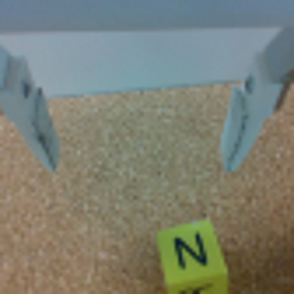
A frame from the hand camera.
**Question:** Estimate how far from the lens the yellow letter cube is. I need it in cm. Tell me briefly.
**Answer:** Roughly 20.8 centimetres from the viewpoint.

